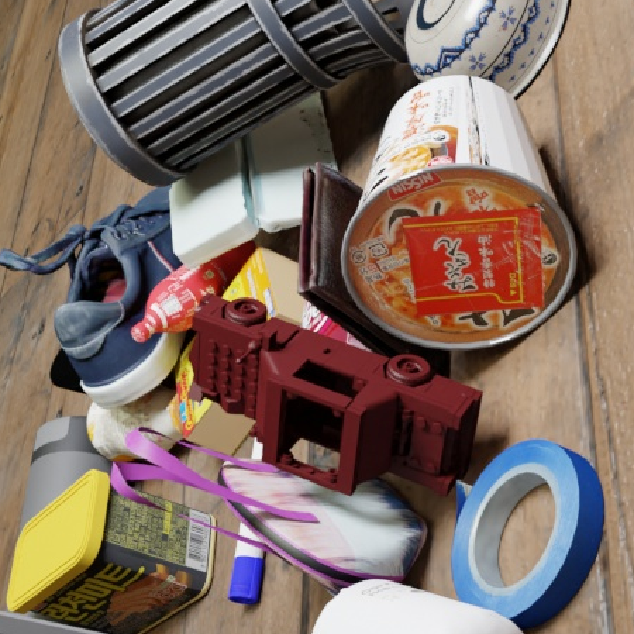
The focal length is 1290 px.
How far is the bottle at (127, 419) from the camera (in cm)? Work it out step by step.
Endpoints: (88, 437), (172, 416)
Actual span ≈ 6.9 cm
Apparent span = √((172 − 88)² + (437 − 416)²) = 87 px
Distance from the camera = focal length × actual span / apparent span = 1290 × 6.9 / 87 = 102.3 cm
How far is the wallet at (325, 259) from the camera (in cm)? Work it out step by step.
Endpoints: (331, 168), (439, 373)
Actual span ≈ 13.5 cm
Apparent span = √((439 − 331)² + (373 − 168)²) = 232 px
Distance from the camera = focal length × actual span / apparent span = 1290 × 13.5 / 232 = 75.1 cm
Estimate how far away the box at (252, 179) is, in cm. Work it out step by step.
Endpoints: (172, 238), (331, 142)
Actual span ≈ 14.6 cm
Apparent span = √((331 − 172)² + (238 − 142)²) = 186 px
Distance from the camera = focal length × actual span / apparent span = 1290 × 14.6 / 186 = 101.3 cm
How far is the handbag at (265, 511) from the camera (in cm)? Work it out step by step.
Endpoints: (111, 481), (420, 549)
Actual span ≈ 17.6 cm
Apparent span = √((420 − 111)² + (549 − 481)²) = 316 px
Distance from the camera = focal length × actual span / apparent span = 1290 × 17.6 / 316 = 71.8 cm
